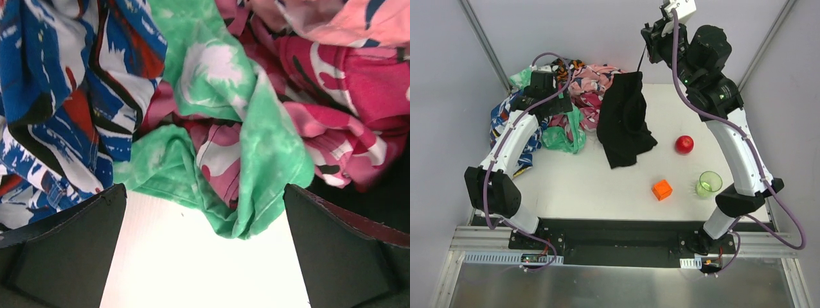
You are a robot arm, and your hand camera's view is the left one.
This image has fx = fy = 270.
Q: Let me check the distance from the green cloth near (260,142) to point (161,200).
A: 0.209 m
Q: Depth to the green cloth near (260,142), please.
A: 0.197 m
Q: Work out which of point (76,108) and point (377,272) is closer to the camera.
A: Point (377,272)
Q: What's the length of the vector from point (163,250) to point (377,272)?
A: 0.334 m
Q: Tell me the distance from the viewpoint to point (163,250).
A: 0.366 m
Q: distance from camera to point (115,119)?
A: 0.238 m
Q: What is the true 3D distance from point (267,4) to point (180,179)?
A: 0.228 m
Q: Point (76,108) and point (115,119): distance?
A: 0.038 m
